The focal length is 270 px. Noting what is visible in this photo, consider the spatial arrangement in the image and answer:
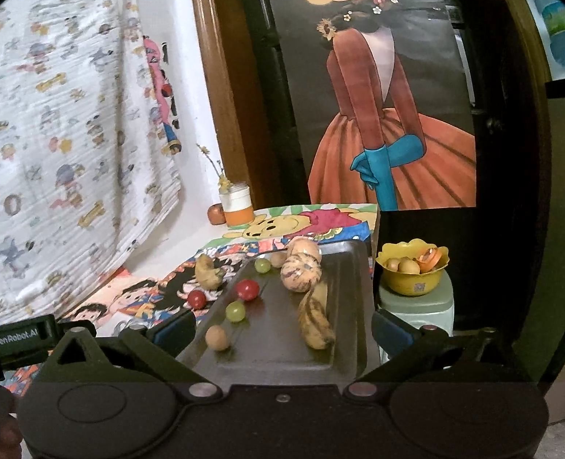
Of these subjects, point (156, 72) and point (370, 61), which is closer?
point (156, 72)

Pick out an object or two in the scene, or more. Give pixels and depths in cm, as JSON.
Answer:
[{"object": "dark metal tray", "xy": [357, 286], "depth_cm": 32.6}, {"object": "small tan fruit", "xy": [217, 337], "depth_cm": 26.8}, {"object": "red fruit", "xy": [248, 289], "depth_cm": 35.7}, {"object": "white-and-orange jar", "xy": [237, 206], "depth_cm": 69.7}, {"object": "yellow-brown banana", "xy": [208, 273], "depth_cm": 39.5}, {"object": "brown ball", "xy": [216, 214], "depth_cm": 75.8}]

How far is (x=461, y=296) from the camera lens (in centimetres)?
88.4

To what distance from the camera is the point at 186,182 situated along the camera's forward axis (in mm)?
733

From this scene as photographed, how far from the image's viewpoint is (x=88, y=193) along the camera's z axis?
1.387 feet

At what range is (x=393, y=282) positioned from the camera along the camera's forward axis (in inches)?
27.33

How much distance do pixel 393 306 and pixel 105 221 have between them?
73.6cm

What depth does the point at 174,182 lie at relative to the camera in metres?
0.66

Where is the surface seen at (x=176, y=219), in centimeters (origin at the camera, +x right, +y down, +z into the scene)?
(-28.4, -3.0, 69.0)

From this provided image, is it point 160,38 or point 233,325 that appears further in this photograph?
point 160,38

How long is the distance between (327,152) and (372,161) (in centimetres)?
15.6

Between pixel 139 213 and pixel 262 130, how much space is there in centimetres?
49.3

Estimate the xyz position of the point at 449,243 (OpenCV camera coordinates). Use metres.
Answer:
(0.592, 0.042, 0.838)

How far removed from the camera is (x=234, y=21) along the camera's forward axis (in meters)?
0.71

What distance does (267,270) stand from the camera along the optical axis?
0.43 m

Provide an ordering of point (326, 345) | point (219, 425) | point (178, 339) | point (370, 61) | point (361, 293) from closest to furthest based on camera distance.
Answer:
1. point (219, 425)
2. point (178, 339)
3. point (326, 345)
4. point (361, 293)
5. point (370, 61)

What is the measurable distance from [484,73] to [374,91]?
0.40 metres

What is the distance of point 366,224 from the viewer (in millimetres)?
458
